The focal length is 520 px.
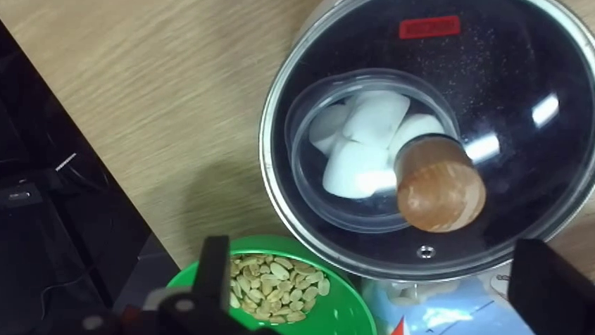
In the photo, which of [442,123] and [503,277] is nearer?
[442,123]

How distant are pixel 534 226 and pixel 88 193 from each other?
0.357 meters

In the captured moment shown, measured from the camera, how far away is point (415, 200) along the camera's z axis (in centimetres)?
20.9

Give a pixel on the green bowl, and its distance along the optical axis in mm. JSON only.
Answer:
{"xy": [345, 323], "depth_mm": 367}

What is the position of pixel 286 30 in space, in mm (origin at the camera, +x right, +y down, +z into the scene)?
(-7, -84, 322)

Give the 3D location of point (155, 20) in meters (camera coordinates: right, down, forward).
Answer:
(-0.089, -0.092, 0.326)

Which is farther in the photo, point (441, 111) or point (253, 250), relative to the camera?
point (253, 250)

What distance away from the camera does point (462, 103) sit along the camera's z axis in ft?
0.838

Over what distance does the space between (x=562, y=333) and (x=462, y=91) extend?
0.143 metres

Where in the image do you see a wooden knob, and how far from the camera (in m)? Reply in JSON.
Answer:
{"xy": [440, 191], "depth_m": 0.205}

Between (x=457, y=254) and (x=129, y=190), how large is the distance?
236 mm

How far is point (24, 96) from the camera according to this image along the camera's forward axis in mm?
391

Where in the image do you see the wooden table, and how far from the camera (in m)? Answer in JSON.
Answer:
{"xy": [165, 64], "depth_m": 0.338}

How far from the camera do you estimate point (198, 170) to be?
0.367 metres

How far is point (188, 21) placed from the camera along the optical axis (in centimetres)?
32.5

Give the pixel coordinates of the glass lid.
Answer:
[514, 86]

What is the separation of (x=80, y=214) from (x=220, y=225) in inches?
5.73

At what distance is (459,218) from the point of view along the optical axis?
8.26 inches

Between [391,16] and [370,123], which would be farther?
[370,123]

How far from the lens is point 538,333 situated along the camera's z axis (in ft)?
0.476

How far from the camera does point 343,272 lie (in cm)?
32.6
